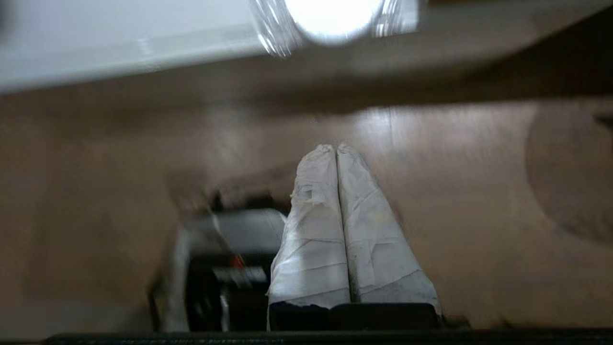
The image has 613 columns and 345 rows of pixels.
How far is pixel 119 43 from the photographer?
346 millimetres

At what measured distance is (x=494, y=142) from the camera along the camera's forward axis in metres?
0.810

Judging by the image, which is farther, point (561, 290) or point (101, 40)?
point (561, 290)

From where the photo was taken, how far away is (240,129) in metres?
0.958

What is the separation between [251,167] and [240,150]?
0.065 meters

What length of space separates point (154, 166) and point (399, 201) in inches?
31.26

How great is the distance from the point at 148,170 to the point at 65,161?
34.5 centimetres

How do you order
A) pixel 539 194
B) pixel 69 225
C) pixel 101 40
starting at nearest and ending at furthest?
pixel 101 40, pixel 539 194, pixel 69 225

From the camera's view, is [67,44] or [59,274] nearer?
[67,44]

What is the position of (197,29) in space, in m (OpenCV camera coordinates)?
(-0.117, -0.154, 0.324)

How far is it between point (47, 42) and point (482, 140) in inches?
35.14

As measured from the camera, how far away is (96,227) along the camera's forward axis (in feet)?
3.629

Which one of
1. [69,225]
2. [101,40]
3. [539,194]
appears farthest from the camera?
[69,225]

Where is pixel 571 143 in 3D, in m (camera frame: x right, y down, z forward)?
(0.660, -0.083, 0.774)

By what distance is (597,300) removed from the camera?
80.0 cm

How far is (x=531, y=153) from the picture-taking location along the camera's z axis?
0.795 meters

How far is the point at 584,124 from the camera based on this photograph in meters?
0.764

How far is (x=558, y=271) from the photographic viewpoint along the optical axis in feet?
2.666

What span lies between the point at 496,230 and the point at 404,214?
0.243m

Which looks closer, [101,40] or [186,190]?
[101,40]

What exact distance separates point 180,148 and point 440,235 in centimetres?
83.6

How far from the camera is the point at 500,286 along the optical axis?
2.776 ft

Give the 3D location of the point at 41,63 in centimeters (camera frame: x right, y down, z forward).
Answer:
(-32.5, -13.8, 37.4)
